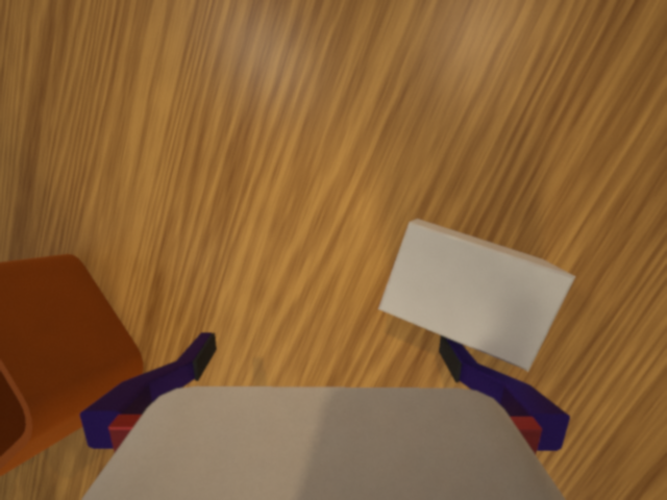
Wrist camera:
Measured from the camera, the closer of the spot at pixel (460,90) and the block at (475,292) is the block at (475,292).
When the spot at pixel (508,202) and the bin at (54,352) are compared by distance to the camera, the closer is the spot at pixel (508,202).
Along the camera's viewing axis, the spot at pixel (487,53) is 158 mm out.
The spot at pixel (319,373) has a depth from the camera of 211 mm.
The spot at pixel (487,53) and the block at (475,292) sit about 118 mm from each other.
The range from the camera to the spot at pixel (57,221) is 275 mm.
